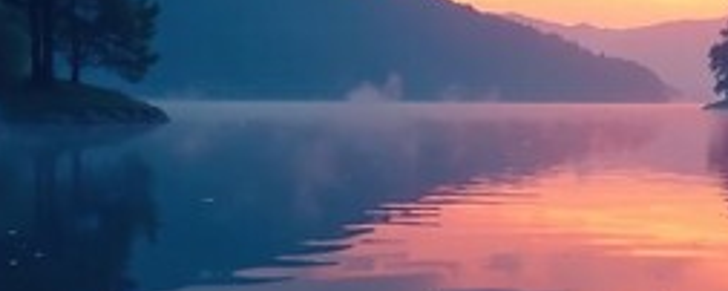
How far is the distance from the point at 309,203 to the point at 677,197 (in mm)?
7632

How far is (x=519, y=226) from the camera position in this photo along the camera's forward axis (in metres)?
22.0

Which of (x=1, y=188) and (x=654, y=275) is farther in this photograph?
(x=1, y=188)

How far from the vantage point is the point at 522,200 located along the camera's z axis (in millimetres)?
26863

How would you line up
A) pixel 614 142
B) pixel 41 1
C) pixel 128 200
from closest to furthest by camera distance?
1. pixel 128 200
2. pixel 614 142
3. pixel 41 1

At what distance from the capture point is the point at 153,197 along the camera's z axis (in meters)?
27.0

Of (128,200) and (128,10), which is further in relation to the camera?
(128,10)

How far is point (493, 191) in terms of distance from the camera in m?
29.1

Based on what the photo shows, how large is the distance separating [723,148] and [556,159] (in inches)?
505

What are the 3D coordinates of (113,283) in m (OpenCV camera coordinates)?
(-2.63, 1.47, 15.30)

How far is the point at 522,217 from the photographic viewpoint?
922 inches

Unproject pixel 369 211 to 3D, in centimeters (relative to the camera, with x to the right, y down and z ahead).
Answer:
(12, 115, 2435)

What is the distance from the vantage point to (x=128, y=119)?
8073 centimetres

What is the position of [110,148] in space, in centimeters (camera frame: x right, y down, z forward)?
(-850, 9, 4874)

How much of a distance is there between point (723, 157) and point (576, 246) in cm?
2754

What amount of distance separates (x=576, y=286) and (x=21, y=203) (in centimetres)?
1287

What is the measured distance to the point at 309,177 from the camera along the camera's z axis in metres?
33.8

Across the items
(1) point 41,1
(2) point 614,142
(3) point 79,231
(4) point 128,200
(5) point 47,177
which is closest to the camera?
(3) point 79,231

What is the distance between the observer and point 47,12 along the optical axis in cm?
7594

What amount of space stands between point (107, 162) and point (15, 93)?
3658 cm

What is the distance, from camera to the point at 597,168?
37869mm

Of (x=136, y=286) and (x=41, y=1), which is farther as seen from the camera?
(x=41, y=1)

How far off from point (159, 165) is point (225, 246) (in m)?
19.9
